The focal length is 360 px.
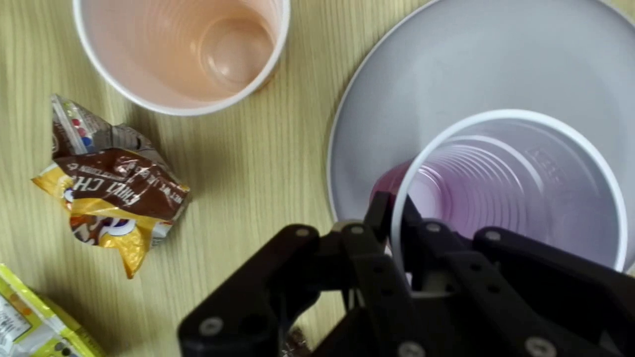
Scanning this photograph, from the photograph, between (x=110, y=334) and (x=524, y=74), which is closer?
(x=524, y=74)

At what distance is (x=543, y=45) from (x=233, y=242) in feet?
0.930

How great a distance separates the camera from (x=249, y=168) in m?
0.288

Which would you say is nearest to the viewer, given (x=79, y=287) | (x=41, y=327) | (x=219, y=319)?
(x=219, y=319)

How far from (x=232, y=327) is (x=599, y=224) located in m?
0.145

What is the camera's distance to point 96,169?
0.222 m

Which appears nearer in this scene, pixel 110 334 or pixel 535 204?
pixel 535 204

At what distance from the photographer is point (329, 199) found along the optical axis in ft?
0.954

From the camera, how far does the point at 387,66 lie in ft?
0.896

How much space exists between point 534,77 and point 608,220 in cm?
17.3

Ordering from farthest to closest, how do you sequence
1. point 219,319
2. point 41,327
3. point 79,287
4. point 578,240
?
point 79,287 > point 41,327 > point 578,240 > point 219,319

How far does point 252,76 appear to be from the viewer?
0.276 metres

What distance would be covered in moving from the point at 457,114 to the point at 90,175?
25.7 centimetres

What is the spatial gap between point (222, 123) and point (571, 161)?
0.225m

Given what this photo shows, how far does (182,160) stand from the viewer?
286mm

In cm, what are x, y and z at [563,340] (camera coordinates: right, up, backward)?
(4.9, -3.2, -7.3)

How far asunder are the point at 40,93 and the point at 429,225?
302 millimetres

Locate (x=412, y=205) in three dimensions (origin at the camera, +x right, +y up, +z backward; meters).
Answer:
(0.038, -0.011, -0.150)

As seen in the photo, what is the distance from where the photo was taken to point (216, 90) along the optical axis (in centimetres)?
27.1

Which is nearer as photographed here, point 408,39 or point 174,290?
point 408,39

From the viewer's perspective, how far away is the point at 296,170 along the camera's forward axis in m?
0.288

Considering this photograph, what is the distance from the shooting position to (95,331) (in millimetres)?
306

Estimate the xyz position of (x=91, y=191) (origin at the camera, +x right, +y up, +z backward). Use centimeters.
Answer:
(-13.9, -0.8, -22.2)
